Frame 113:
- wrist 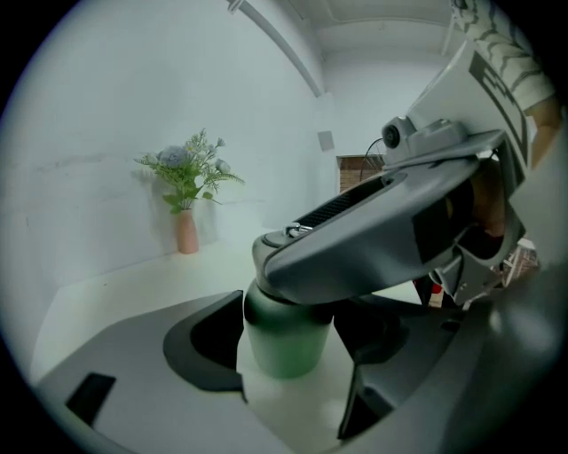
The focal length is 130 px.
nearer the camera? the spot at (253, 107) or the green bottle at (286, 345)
The green bottle at (286, 345).
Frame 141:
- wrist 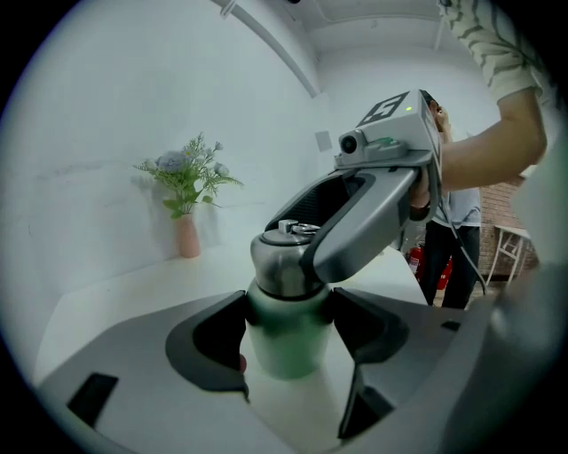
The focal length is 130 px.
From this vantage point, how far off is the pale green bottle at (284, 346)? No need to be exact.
9 cm.
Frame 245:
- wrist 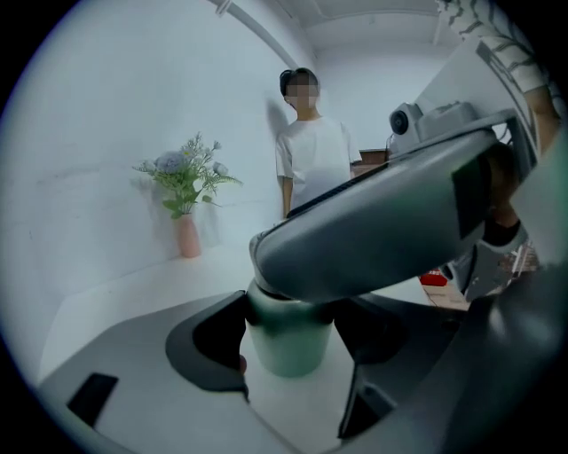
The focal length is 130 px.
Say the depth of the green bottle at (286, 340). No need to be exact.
9 cm.
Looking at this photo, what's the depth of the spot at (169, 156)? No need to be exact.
22 cm.
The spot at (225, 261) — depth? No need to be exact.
35 cm.
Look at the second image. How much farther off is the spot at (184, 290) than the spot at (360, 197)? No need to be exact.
14 cm.
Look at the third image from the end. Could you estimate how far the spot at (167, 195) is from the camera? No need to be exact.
25 cm.
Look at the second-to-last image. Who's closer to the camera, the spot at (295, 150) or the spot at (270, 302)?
The spot at (270, 302).
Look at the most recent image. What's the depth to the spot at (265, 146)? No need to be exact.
64 cm.
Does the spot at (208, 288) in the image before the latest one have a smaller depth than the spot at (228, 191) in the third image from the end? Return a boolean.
True
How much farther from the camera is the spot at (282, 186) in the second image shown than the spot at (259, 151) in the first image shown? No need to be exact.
21 cm.
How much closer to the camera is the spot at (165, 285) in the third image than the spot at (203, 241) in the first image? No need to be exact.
21 cm.
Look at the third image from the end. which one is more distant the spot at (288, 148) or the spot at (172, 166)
The spot at (288, 148).
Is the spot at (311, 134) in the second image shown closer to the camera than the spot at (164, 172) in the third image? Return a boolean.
False
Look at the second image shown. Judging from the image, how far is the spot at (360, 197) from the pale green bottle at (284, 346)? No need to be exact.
12 cm.
